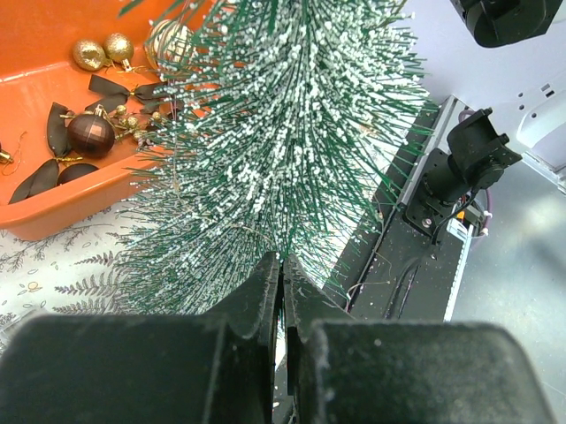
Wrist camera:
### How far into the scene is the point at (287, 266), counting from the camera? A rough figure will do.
About 13 centimetres.

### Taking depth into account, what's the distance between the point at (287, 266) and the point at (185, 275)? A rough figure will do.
Close to 6 centimetres.

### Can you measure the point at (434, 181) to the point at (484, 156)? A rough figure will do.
It's about 10 centimetres.

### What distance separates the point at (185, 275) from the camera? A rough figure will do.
The camera is 17 centimetres from the point at (185, 275).

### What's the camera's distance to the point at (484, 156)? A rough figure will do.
It's 45 centimetres away.

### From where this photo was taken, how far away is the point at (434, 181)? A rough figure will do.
Around 55 centimetres.

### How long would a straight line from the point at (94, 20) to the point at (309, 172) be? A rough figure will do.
Straight line: 47 centimetres.

